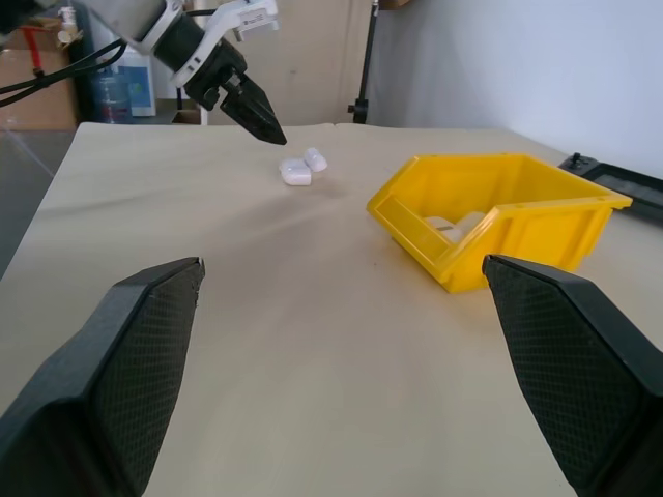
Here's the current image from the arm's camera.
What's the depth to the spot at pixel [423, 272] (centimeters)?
36.4 centimeters.
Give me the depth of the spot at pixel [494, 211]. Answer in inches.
11.5 inches.
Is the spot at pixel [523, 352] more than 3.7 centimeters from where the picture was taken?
Yes.
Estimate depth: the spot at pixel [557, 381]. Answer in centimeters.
7.3 centimeters.
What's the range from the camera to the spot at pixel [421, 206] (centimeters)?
40.1 centimeters.
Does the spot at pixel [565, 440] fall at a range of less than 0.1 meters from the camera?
Yes.
